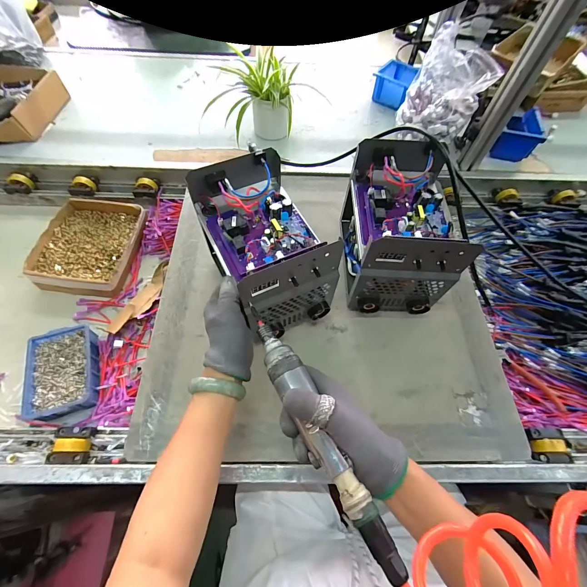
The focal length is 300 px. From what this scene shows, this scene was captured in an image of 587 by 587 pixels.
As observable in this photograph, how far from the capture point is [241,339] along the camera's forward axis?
0.394 metres

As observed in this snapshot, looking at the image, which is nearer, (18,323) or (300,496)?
(300,496)

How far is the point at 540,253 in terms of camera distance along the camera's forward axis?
675mm

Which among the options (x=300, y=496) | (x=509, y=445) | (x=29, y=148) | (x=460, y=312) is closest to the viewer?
(x=509, y=445)

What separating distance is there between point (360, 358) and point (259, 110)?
60.8 cm

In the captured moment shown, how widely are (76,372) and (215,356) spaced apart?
1.083ft

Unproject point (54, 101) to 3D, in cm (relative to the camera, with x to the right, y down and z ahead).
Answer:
(-60.9, -48.8, 77.4)

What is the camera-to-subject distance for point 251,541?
1.535ft

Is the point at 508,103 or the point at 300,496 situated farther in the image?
the point at 508,103

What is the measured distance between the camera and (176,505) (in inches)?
11.37

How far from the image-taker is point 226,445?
45.0cm

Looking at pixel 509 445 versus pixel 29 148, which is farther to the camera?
pixel 29 148

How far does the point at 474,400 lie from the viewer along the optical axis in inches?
19.12

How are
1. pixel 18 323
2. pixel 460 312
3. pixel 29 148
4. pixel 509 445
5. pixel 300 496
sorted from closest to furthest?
pixel 509 445
pixel 300 496
pixel 460 312
pixel 18 323
pixel 29 148

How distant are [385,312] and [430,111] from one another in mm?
450

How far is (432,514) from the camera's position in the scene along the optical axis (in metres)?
0.294

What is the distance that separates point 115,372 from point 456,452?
0.580m

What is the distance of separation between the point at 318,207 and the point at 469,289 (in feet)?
1.168

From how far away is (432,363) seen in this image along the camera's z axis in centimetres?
51.3

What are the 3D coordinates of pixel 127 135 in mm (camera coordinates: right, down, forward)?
(-431, -411, 790)

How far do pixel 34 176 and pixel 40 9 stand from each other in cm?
98.8

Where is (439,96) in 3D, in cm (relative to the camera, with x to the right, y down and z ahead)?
(31.4, -42.4, 65.3)

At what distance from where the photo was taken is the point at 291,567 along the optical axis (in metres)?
0.408
